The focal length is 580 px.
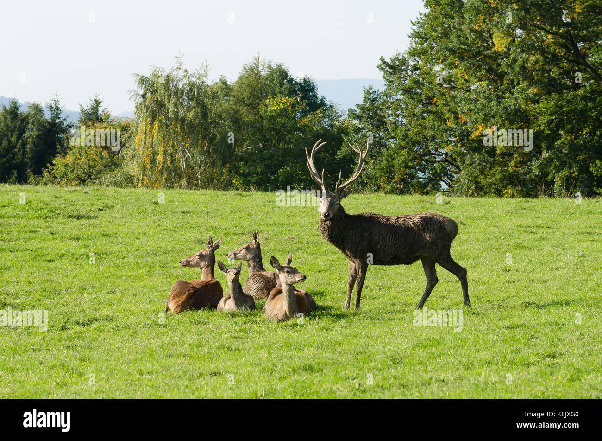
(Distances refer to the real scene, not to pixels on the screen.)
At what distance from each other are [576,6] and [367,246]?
84.2 feet

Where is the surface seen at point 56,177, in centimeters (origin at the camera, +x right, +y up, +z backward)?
(-2302, 406, -5441)

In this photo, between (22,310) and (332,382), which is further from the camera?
(22,310)

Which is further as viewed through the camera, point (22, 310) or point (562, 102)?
point (562, 102)

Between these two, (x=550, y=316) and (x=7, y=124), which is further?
(x=7, y=124)

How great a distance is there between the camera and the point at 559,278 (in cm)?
1352

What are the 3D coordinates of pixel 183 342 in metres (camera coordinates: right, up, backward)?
(-1.77, -1.84, -8.71)

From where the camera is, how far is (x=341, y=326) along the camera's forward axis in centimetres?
952

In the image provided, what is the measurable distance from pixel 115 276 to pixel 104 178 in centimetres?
3409

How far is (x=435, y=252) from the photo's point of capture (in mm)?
10820

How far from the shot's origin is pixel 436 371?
7016mm

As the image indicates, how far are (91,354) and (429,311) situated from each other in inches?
224

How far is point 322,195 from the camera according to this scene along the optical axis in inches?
428

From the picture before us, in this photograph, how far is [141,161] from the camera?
40.5 meters

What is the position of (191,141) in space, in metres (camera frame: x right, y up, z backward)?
(-7.73, 5.58, -40.94)

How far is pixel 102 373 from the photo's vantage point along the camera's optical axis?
24.0 feet

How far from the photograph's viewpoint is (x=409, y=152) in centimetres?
3722

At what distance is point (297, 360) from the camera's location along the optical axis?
24.7 feet

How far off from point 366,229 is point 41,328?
6080 mm

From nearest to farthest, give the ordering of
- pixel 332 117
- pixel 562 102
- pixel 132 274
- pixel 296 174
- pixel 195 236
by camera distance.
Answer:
pixel 132 274, pixel 195 236, pixel 562 102, pixel 296 174, pixel 332 117

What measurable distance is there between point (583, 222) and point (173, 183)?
91.0ft
